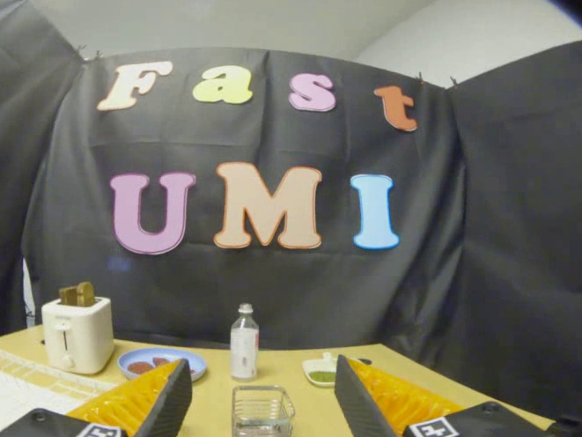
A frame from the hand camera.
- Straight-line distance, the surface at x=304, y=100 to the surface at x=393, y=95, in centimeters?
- 47.1 centimeters
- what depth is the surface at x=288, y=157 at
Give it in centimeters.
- 103.9 centimeters
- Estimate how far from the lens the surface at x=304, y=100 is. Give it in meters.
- 1.117 meters
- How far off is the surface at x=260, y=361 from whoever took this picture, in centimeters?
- 67.6 centimeters
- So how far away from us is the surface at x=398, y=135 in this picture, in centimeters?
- 117.4 centimeters
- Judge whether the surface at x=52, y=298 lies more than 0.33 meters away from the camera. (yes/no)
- yes
